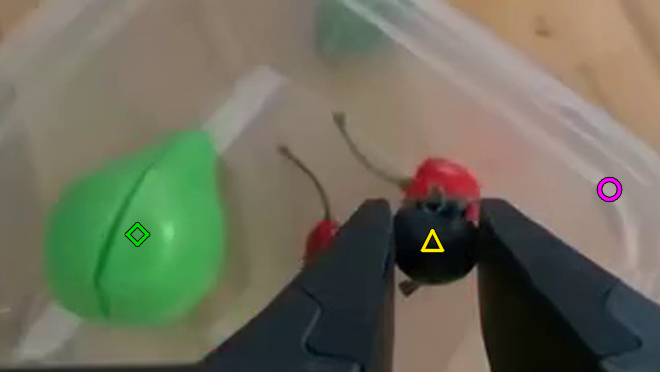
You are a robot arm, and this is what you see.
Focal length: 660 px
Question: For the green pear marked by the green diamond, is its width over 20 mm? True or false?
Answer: True.

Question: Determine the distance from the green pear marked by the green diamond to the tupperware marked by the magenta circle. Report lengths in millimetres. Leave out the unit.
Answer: 161

